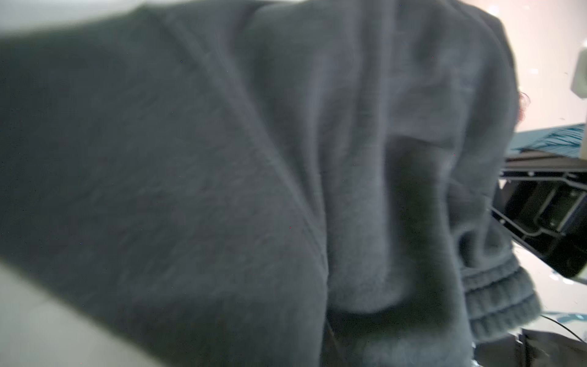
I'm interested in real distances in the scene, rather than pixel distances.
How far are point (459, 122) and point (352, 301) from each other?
94mm

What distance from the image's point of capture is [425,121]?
0.095 metres

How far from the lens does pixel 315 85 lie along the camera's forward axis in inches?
3.01

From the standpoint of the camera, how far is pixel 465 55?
98 millimetres

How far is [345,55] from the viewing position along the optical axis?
0.081 metres

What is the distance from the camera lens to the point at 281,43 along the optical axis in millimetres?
75

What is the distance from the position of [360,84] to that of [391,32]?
30 millimetres

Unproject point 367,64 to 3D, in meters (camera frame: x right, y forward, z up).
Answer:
(0.031, 0.084, 0.044)

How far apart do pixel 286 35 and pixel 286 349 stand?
10.2cm

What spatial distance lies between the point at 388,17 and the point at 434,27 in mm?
24

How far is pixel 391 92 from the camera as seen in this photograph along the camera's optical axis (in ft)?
0.301

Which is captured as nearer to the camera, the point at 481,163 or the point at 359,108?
the point at 359,108

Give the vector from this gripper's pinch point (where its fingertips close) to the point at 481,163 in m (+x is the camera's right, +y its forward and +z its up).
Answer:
(0.097, 0.011, 0.058)

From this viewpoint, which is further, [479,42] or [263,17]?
[479,42]

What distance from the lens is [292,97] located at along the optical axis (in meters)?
0.075

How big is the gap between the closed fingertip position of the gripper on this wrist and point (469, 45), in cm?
13.9

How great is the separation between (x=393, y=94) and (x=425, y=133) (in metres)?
0.023

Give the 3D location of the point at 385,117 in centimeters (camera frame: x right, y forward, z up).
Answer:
(4.0, 8.9, 2.5)

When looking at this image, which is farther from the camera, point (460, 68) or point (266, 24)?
point (460, 68)

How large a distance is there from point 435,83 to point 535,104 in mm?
653

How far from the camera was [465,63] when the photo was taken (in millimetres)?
99

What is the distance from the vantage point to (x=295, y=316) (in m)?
0.074

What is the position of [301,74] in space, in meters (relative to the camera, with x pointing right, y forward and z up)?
(0.003, 0.075, 0.035)
